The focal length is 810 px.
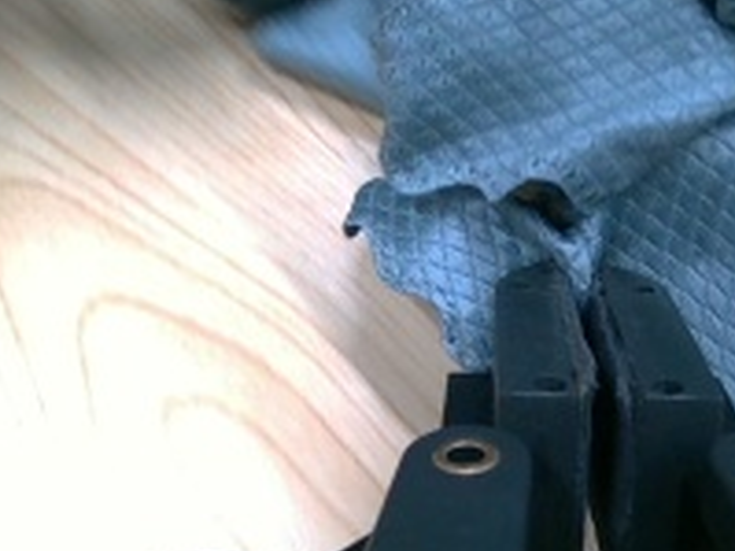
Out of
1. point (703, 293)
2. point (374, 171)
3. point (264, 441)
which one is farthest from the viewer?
point (374, 171)

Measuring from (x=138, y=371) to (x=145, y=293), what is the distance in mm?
13

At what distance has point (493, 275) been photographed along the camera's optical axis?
9.3 cm

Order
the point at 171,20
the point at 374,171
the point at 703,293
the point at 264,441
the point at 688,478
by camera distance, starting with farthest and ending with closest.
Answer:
the point at 171,20 → the point at 374,171 → the point at 264,441 → the point at 703,293 → the point at 688,478

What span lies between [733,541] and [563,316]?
31 mm

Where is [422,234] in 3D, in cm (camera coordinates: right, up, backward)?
(0.7, 0.5, -9.7)

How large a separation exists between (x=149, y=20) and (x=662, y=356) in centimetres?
11.9

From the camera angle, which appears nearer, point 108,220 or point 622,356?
point 622,356

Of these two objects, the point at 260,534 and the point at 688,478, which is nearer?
the point at 688,478

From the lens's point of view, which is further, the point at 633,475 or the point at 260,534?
the point at 260,534

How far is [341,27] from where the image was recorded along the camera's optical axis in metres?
0.142

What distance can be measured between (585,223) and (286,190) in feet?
0.188

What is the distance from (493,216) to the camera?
9.4 centimetres

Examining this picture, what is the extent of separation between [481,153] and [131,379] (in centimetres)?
6.1

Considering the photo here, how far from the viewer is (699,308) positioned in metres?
0.088

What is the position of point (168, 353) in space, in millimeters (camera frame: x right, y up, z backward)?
(-28, -11, -122)

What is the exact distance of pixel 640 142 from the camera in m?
0.086

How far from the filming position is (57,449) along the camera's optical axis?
116mm

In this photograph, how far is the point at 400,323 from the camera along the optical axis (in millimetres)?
120

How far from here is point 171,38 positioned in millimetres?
153

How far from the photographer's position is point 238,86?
14.6 centimetres

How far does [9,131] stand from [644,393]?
11.8cm

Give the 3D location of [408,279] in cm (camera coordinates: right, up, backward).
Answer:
(0.5, 0.0, -9.9)
